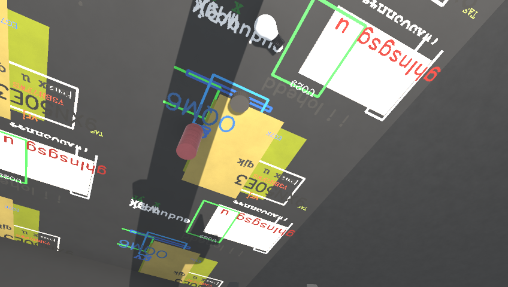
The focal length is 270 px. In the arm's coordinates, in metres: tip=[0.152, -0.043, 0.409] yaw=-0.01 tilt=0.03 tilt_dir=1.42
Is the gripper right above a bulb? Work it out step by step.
Bulb: pixel (268, 30)
Spot straight below the gripper: (263, 62)
Error right in the picture: about 0.006 m
Error up in the picture: about 0.047 m
Picture right, in the arm's axes = (cos(yaw), sin(yaw)) = (cos(-0.01), sin(-0.01)) = (1.000, -0.010)
Picture up, in the arm's axes = (-sin(yaw), cos(yaw)) = (0.010, 1.000)
Move = error right * picture right + error up * picture up = 0.006 * (1.000, -0.010) + 0.047 * (0.010, 1.000) = (0.006, 0.047) m
Target = tip + move = (0.152, -0.043) + (0.006, 0.047) = (0.158, 0.004) m
Length of the move = sqrt(0.006^2 + 0.047^2) = 0.047 m
Lined up (within 0.02 m)? 0.047 >= 0.02, so no
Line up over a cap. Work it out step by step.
Cap: pixel (239, 101)
Spot straight below the gripper: (263, 62)
Error right in the picture: about -0.032 m
Error up in the picture: about -0.053 m
Picture right, in the arm's axes = (cos(yaw), sin(yaw)) = (cos(-0.01), sin(-0.01)) = (1.000, -0.010)
Picture up, in the arm's axes = (-sin(yaw), cos(yaw)) = (0.010, 1.000)
Move = error right * picture right + error up * picture up = -0.032 * (1.000, -0.010) + (-0.053) * (0.010, 1.000) = (-0.033, -0.053) m
Target = tip + move = (0.152, -0.043) + (-0.033, -0.053) = (0.119, -0.096) m
Length of the move = sqrt((-0.033)^2 + (-0.053)^2) = 0.062 m
Lined up to begin with (within 0.02 m)? 0.062 >= 0.02, so no
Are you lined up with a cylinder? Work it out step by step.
Cylinder: pixel (190, 142)
Spot straight below the gripper: (263, 62)
Error right in the picture: about -0.104 m
Error up in the picture: about -0.100 m
Picture right, in the arm's axes = (cos(yaw), sin(yaw)) = (cos(-0.01), sin(-0.01)) = (1.000, -0.010)
Picture up, in the arm's axes = (-sin(yaw), cos(yaw)) = (0.010, 1.000)
Move = error right * picture right + error up * picture up = -0.104 * (1.000, -0.010) + (-0.100) * (0.010, 1.000) = (-0.105, -0.099) m
Target = tip + move = (0.152, -0.043) + (-0.105, -0.099) = (0.047, -0.142) m
Length of the move = sqrt((-0.105)^2 + (-0.099)^2) = 0.144 m
Lined up (within 0.02 m)? 0.144 >= 0.02, so no
